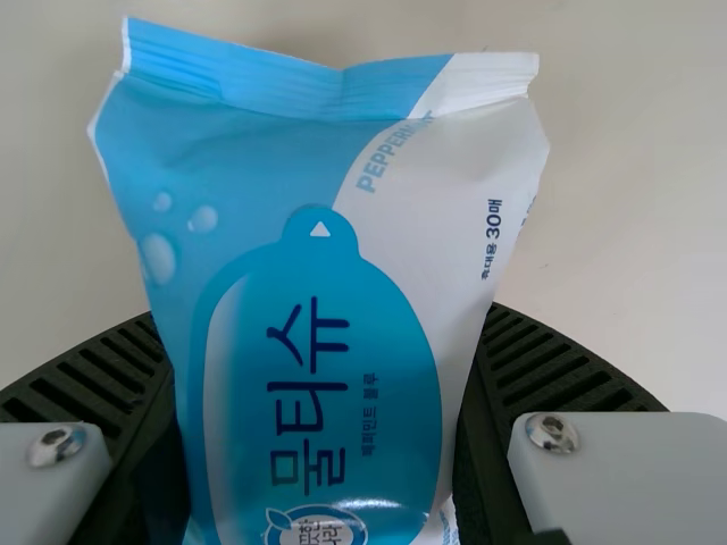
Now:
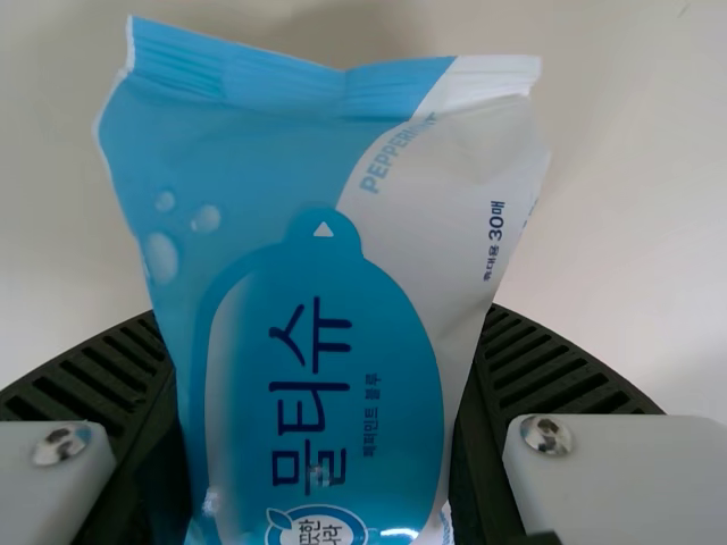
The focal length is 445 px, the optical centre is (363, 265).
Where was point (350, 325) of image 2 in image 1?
moved
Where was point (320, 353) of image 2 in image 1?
moved
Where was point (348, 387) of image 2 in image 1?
moved
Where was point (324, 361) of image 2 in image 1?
moved
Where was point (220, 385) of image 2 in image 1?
moved
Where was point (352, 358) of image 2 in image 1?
moved
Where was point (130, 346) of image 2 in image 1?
on the gripper
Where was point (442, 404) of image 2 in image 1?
moved
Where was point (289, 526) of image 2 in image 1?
moved
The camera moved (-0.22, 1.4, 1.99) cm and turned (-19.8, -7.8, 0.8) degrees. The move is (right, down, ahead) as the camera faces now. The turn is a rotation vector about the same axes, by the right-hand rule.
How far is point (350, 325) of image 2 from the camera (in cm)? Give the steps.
Same point in image 1: it moved, so can't triangulate
Depth ≈ 7.8 cm
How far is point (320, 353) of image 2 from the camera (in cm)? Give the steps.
Same point in image 1: it moved, so can't triangulate
Depth ≈ 7.8 cm
